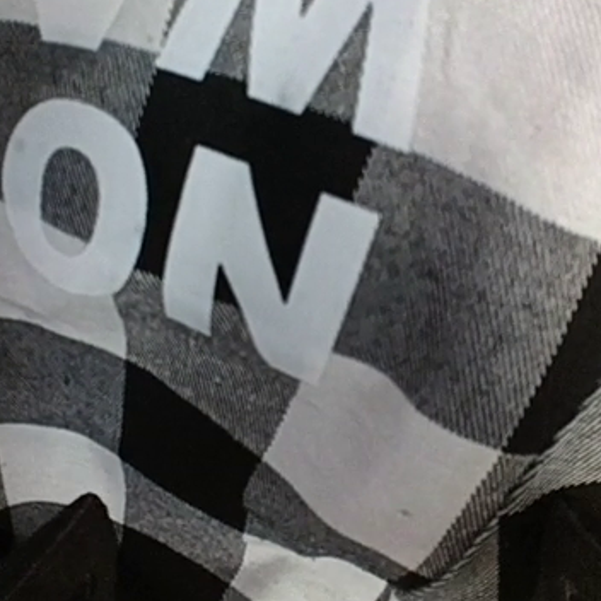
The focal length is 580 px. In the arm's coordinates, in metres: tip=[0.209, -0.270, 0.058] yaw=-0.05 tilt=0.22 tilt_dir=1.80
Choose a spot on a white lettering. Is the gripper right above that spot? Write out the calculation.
White lettering: pixel (217, 233)
Spot straight below the gripper: (330, 507)
Offset right in the image ≈ -0.020 m
Offset up in the image ≈ 0.053 m
Image right, in the arm's axes = (cos(yaw), sin(yaw)) = (cos(-0.05), sin(-0.05)) = (0.999, -0.050)
Image up, in the arm's axes = (-sin(yaw), cos(yaw)) = (0.050, 0.999)
Move = offset right × image right + offset up × image up = -0.020 × (0.999, -0.050) + 0.053 × (0.050, 0.999) = (-0.017, 0.054) m
Goal = tip + move = (0.209, -0.270) + (-0.017, 0.054) = (0.192, -0.216) m
Length of the move = √((-0.017)² + 0.054²) = 0.057 m
Lined up (within 0.02 m)? 0.057 ≥ 0.02, so no
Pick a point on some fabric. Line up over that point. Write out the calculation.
Fabric: pixel (260, 178)
Spot straight below the gripper: (330, 507)
Offset right in the image ≈ -0.012 m
Offset up in the image ≈ 0.062 m
Image right, in the arm's axes = (cos(yaw), sin(yaw)) = (cos(-0.05), sin(-0.05)) = (0.999, -0.050)
Image up, in the arm's axes = (-sin(yaw), cos(yaw)) = (0.050, 0.999)
Move = offset right × image right + offset up × image up = -0.012 × (0.999, -0.050) + 0.062 × (0.050, 0.999) = (-0.009, 0.063) m
Goal = tip + move = (0.209, -0.270) + (-0.009, 0.063) = (0.200, -0.207) m
Length of the move = √((-0.009)² + 0.063²) = 0.064 m
Lined up to begin with (within 0.02 m)? 0.064 ≥ 0.02, so no
